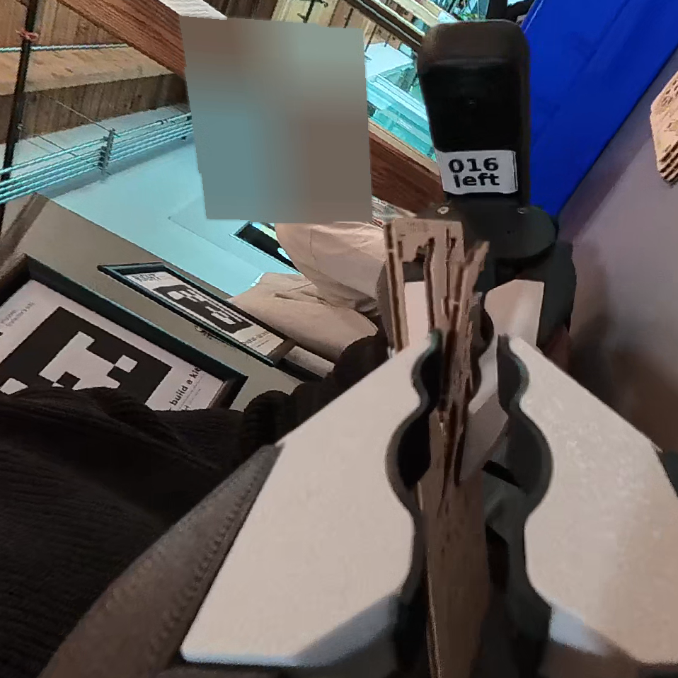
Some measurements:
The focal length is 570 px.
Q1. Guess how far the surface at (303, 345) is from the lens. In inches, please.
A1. 50.4 in

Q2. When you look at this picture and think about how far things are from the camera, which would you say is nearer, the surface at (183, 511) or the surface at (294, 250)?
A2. the surface at (183, 511)

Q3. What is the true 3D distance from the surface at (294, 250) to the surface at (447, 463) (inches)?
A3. 48.0 in

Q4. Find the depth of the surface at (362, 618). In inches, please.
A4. 2.6 in

